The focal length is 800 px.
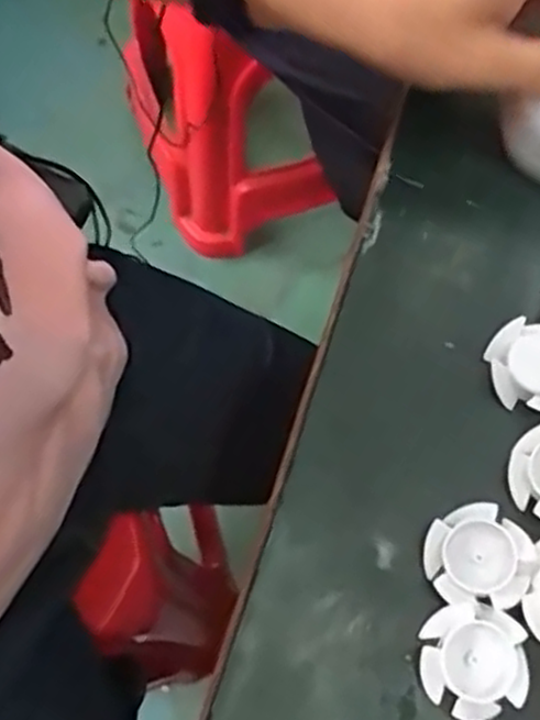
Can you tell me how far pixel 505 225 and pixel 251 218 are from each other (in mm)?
694

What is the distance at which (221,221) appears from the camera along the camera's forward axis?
3.562ft

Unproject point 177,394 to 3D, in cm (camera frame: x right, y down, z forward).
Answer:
(-6.7, 2.4, 58.5)

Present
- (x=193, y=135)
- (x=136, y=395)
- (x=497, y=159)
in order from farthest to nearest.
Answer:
(x=193, y=135)
(x=136, y=395)
(x=497, y=159)

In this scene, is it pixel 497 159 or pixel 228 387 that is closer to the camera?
pixel 497 159

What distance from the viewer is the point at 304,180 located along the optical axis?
99.7 centimetres

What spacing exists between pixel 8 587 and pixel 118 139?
815 millimetres

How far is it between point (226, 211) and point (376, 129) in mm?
425

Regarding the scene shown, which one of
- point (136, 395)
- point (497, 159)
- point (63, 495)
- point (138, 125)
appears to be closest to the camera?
point (497, 159)

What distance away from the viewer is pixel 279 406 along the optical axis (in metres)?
0.605

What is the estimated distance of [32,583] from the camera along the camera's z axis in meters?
0.486

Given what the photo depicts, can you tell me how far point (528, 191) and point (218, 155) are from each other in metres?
0.654

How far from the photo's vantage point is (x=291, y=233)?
3.803ft

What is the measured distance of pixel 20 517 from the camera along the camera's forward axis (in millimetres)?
407

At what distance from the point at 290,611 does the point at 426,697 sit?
0.060 m

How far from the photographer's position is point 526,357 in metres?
0.337

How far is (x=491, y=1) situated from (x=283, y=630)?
26.6 centimetres

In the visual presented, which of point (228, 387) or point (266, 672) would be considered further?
point (228, 387)

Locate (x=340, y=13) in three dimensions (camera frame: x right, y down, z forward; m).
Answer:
(0.029, -0.144, 0.326)

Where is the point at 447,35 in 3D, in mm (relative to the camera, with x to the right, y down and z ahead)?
(71, -131, 314)

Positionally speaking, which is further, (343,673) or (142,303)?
(142,303)

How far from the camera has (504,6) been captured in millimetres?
321

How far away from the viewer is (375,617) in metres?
0.316
